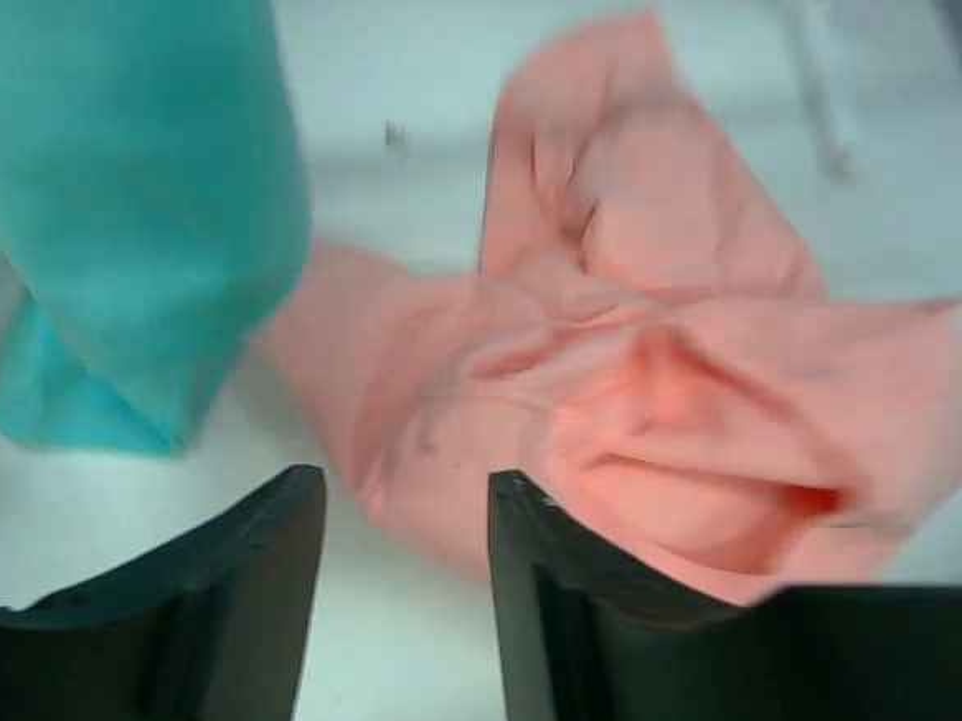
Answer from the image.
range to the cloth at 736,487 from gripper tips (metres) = 0.242
